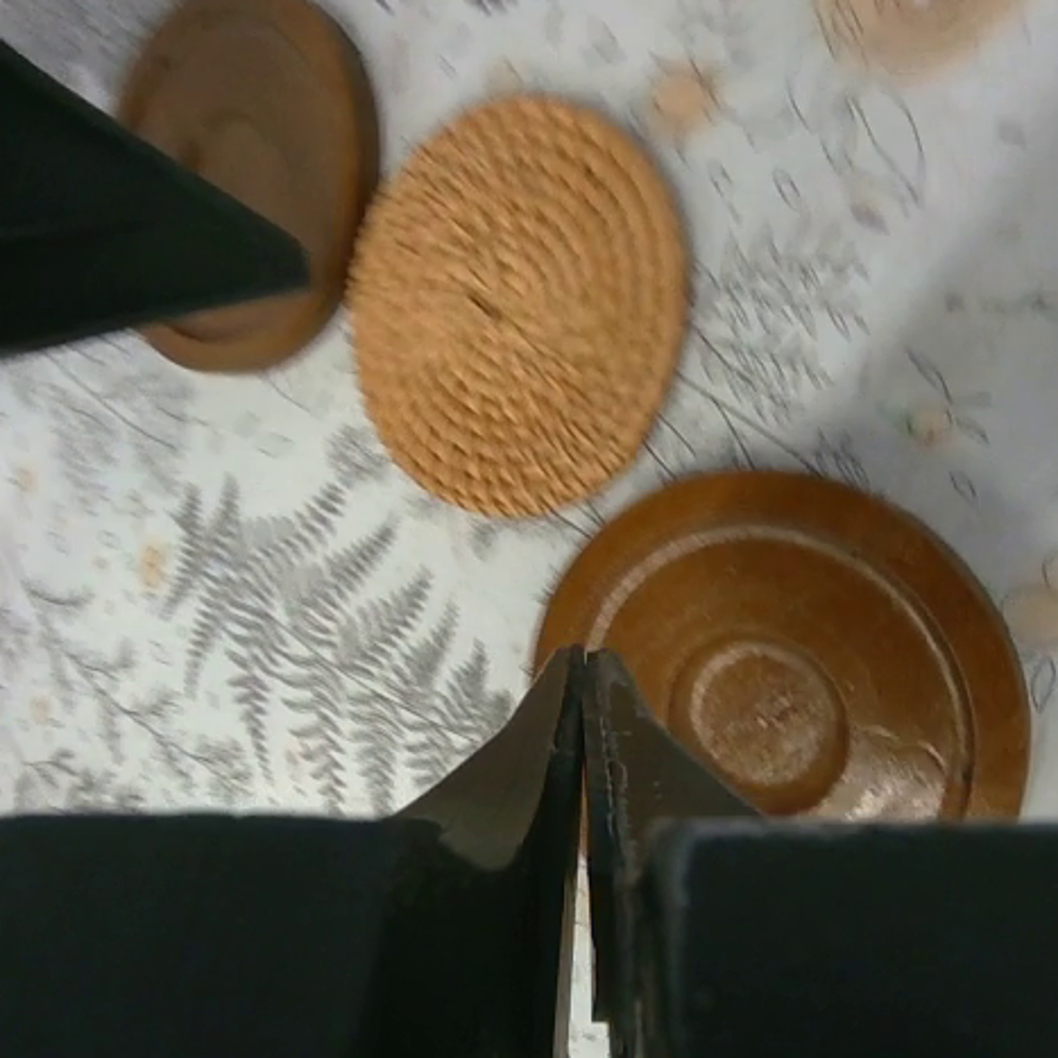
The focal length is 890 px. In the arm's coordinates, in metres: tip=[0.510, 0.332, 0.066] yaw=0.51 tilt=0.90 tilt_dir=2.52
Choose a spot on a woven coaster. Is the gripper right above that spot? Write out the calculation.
Woven coaster: pixel (519, 272)
Where the gripper would land: (700, 621)
Gap right in the picture ≈ -0.047 m
Gap up in the picture ≈ 0.080 m
Picture right, in the arm's axes = (cos(yaw), sin(yaw)) = (cos(0.51), sin(0.51)) = (0.873, 0.488)
Picture up, in the arm's axes = (-sin(yaw), cos(yaw)) = (-0.488, 0.873)
Move = gap right × picture right + gap up × picture up = -0.047 × (0.873, 0.488) + 0.080 × (-0.488, 0.873) = (-0.080, 0.047) m
Target = tip + move = (0.510, 0.332) + (-0.080, 0.047) = (0.430, 0.379) m
Length of the move = √((-0.080)² + 0.047²) = 0.093 m
Lined up (within 0.02 m)? 0.093 ≥ 0.02, so no
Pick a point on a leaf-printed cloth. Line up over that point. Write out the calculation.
Leaf-printed cloth: pixel (997, 232)
Where the gripper would land: (700, 621)
Gap right in the picture ≈ 0.057 m
Gap up in the picture ≈ 0.077 m
Picture right, in the arm's axes = (cos(yaw), sin(yaw)) = (cos(0.51), sin(0.51)) = (0.873, 0.488)
Picture up, in the arm's axes = (-sin(yaw), cos(yaw)) = (-0.488, 0.873)
Move = gap right × picture right + gap up × picture up = 0.057 × (0.873, 0.488) + 0.077 × (-0.488, 0.873) = (0.012, 0.095) m
Target = tip + move = (0.510, 0.332) + (0.012, 0.095) = (0.522, 0.427) m
Length of the move = √(0.012² + 0.095²) = 0.096 m
Lined up already (within 0.02 m)? 0.096 ≥ 0.02, so no
